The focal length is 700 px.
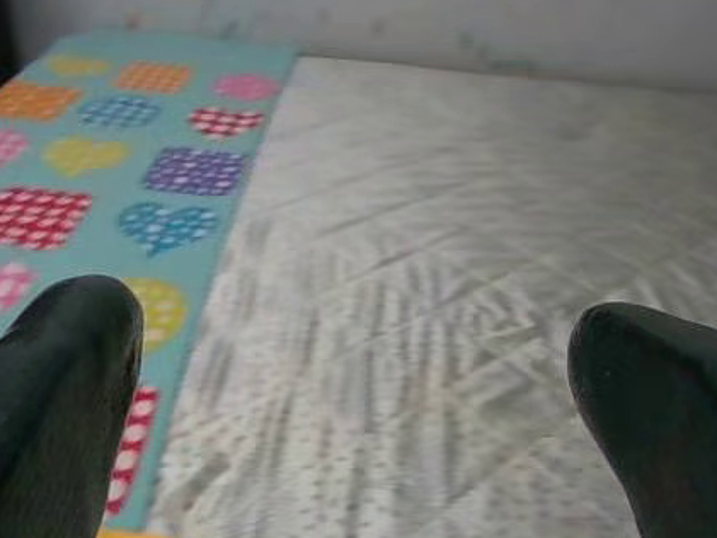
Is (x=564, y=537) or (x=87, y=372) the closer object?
(x=87, y=372)

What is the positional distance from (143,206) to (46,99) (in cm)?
39.0

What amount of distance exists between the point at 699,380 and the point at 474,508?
527 millimetres

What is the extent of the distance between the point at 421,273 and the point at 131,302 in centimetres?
75.2

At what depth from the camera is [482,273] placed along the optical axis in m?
0.855

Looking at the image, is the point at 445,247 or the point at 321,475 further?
the point at 445,247

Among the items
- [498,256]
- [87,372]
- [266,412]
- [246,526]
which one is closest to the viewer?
[87,372]

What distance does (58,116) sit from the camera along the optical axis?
108.5cm

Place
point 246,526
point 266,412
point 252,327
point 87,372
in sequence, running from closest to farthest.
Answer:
point 87,372, point 246,526, point 266,412, point 252,327

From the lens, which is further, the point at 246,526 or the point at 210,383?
the point at 210,383

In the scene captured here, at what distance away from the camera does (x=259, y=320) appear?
0.737 metres

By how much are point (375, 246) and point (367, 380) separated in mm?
248

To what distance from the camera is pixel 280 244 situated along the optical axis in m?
0.864

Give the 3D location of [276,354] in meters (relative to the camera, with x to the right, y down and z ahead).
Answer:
(-0.083, 0.088, 0.694)

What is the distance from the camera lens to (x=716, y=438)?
2.86 inches

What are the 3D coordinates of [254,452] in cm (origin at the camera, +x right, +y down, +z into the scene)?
(-9.0, 15.9, 59.3)

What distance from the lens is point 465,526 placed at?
21.73 inches

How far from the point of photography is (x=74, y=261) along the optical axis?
785mm

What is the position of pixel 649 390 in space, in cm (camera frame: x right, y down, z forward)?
(3.5, 1.5, 8.6)

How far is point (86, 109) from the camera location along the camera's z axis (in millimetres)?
1114

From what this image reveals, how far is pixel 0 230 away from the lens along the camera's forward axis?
82.0 cm

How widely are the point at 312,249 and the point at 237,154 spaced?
27.5cm
